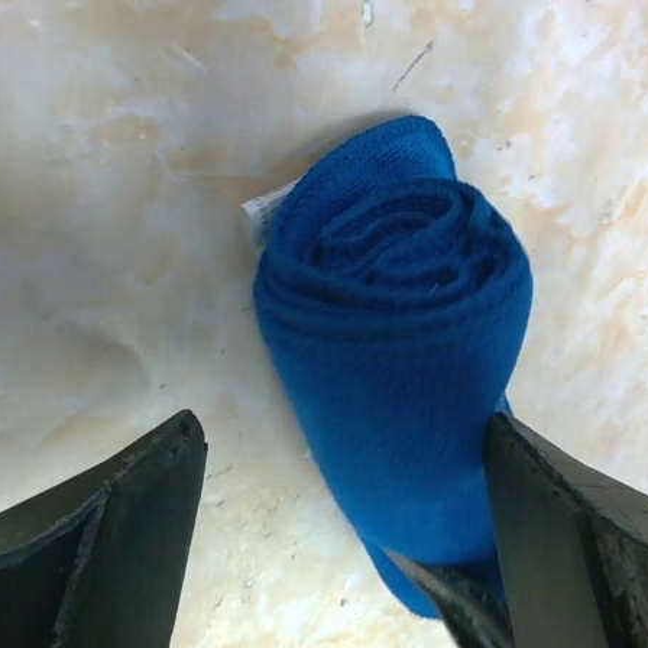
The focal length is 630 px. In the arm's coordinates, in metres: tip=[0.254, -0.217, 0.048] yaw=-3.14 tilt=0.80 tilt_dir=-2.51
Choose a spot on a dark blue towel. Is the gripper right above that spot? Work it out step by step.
Dark blue towel: at (392, 281)
Going straight down, the gripper lands at: (325, 417)
Error right in the image ≈ 0.017 m
Error up in the image ≈ 0.033 m
Image right, in the arm's axes = (cos(yaw), sin(yaw)) = (cos(-3.14), sin(-3.14)) = (-1.000, -0.002)
Image up, in the arm's axes = (-sin(yaw), cos(yaw)) = (0.002, -1.000)
Move = error right * image right + error up * image up = 0.017 * (-1.000, -0.002) + 0.033 * (0.002, -1.000) = (-0.017, -0.033) m
Target = tip + move = (0.254, -0.217) + (-0.017, -0.033) = (0.237, -0.250) m
Distance to move = sqrt((-0.017)^2 + (-0.033)^2) = 0.037 m
Lined up (within 0.02 m)? 0.037 >= 0.02, so no
